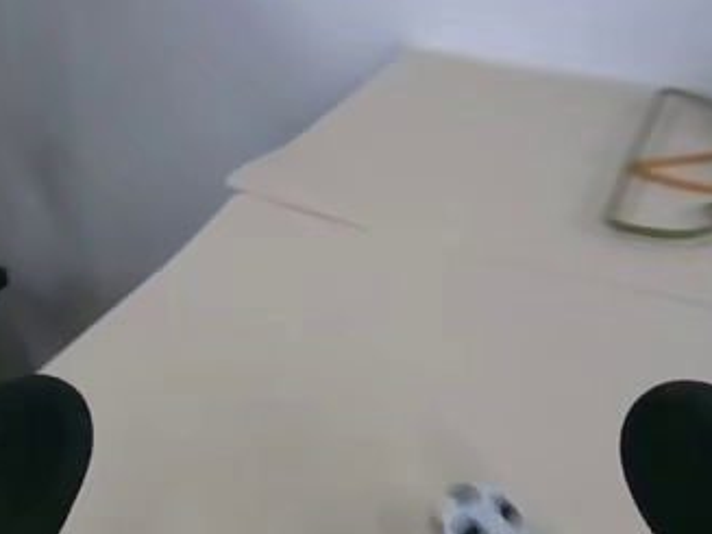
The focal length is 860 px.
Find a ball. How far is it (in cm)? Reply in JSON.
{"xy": [484, 528], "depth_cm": 22.0}
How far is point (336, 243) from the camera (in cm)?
37.1
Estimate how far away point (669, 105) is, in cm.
58.7
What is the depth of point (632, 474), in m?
0.105
